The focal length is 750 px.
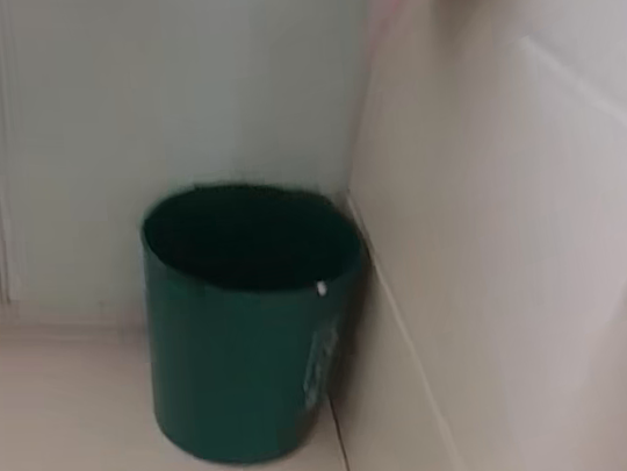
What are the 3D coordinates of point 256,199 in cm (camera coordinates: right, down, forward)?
(-7.3, -4.3, 93.9)

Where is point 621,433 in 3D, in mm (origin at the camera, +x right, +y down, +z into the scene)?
(282, 183, 698)

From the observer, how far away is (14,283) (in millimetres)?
1006

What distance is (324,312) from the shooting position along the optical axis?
814mm

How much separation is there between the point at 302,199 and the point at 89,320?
356mm

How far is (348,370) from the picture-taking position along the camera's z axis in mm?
961

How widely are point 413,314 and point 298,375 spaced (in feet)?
0.524

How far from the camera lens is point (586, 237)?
2.621ft

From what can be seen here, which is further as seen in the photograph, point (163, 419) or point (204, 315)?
point (163, 419)

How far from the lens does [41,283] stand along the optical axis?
3.297 ft

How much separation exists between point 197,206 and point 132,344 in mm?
261

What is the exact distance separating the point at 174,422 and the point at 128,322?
211 millimetres

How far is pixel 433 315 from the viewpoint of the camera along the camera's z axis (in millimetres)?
891

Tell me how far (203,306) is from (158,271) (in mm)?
63

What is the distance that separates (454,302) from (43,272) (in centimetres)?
55.0

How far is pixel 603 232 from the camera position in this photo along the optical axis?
784 millimetres

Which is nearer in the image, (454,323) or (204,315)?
(204,315)

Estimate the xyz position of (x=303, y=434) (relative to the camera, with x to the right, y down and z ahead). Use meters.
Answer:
(-0.012, 0.248, 0.909)

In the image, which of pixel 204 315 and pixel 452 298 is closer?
pixel 204 315

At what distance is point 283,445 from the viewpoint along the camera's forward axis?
0.911 m

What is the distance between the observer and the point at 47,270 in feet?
3.285
